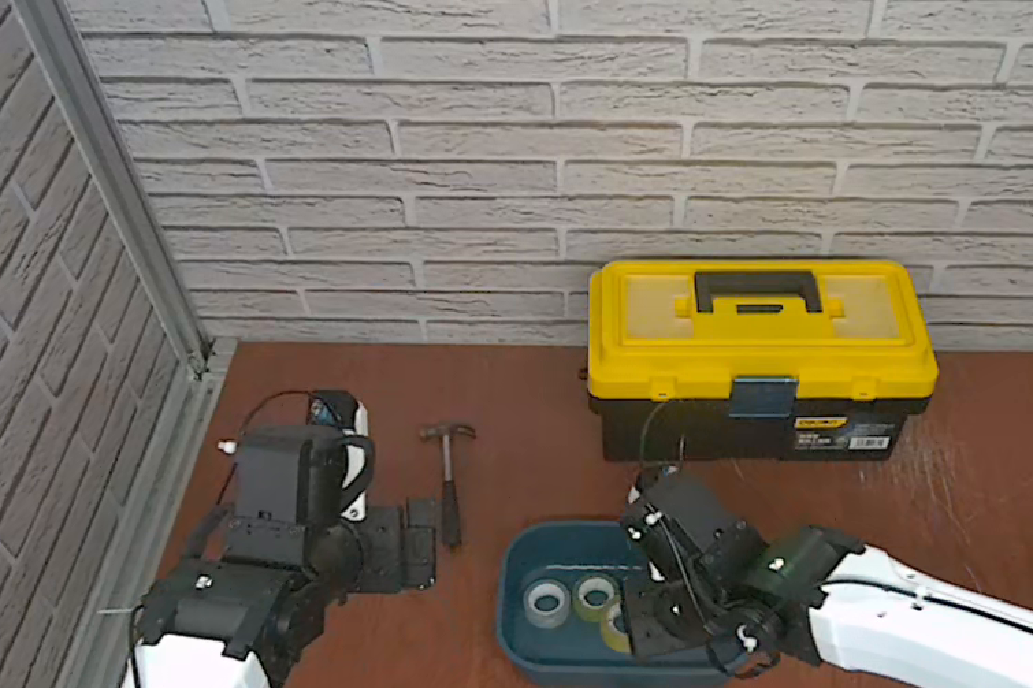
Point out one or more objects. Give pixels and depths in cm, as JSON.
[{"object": "yellow black toolbox", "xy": [687, 359], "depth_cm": 100.5}, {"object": "grey claw hammer", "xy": [442, 432], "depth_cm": 112.9}]
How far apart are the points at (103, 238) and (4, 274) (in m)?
0.193
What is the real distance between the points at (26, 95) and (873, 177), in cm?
84.4
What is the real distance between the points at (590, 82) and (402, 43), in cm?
18.6
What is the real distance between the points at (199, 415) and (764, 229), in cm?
70.2
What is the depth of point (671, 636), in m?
0.765
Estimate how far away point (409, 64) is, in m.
0.979
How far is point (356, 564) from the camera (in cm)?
68.0
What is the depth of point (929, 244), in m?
1.151
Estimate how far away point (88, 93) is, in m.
0.974
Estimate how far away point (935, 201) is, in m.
1.115
